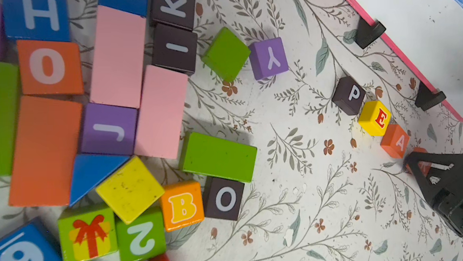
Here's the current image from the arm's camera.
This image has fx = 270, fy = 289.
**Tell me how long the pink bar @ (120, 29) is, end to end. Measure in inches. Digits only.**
2.4

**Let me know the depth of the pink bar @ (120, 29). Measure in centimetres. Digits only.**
18.2

